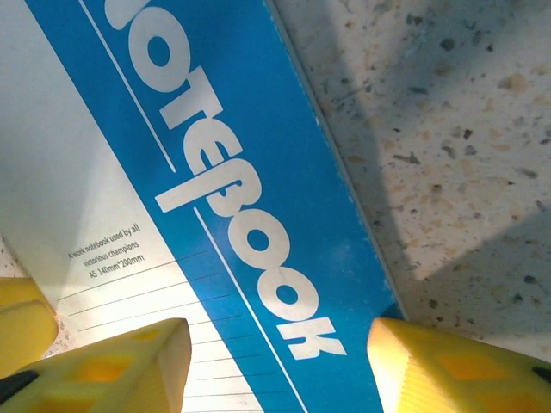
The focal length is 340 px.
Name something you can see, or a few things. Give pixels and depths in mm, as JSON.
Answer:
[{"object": "notebook", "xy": [233, 172], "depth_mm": 89}]

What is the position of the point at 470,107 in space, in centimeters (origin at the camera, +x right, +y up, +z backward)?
(3.7, 2.0, -6.5)

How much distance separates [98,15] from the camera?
0.281ft

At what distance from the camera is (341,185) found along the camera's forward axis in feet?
0.259

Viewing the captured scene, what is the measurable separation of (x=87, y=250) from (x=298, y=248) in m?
0.085

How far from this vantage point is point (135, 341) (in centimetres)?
7.6

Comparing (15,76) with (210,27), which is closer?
(210,27)

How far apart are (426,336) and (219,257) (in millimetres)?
59

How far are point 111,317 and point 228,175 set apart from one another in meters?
0.088

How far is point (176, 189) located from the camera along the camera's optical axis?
0.322 feet

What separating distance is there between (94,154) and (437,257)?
10.3 cm

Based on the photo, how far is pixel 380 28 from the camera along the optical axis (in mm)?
65

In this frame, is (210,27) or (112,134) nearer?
(210,27)

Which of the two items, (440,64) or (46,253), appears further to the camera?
(46,253)

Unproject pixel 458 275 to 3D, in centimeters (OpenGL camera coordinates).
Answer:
(4.2, -1.5, -7.8)

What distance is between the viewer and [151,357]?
0.226ft

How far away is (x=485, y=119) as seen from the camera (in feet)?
0.211

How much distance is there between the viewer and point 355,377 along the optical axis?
10.0cm
